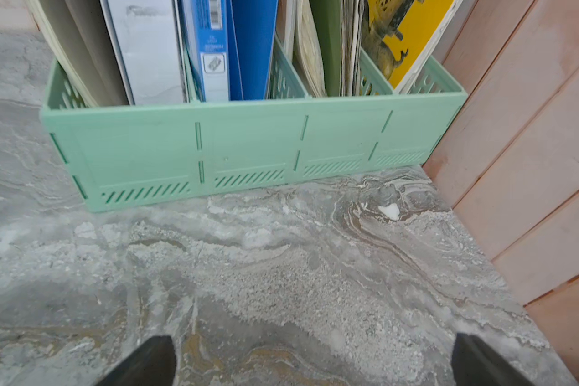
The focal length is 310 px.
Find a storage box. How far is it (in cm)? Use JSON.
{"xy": [152, 153], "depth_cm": 21.3}
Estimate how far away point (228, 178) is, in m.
0.26
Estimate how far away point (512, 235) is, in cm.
31.2
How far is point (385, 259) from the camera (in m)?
0.27
